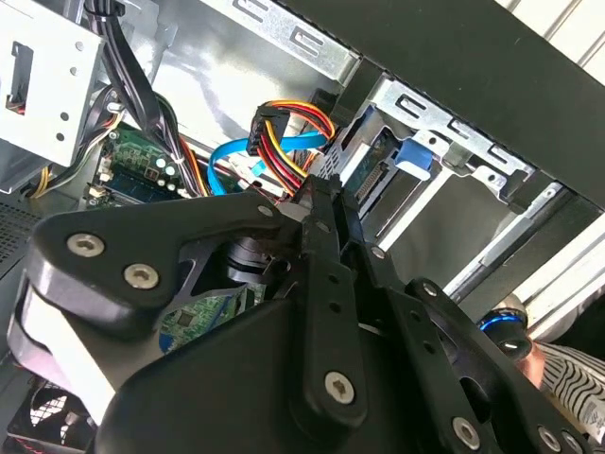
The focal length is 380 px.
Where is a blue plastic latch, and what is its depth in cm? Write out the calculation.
Location: (414, 158)
Endpoints: (400, 151), (429, 166)
Span in pixels = sqrt((429 - 400)**2 + (166 - 151)**2) = 33 px
True span ~ 1.5 cm
Depth = focal length * true span / span in pixels = 380 * 1.5 / 33 = 17.3 cm
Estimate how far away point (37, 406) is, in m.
0.322
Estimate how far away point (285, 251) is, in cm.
11.2
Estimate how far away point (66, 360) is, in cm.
6.6
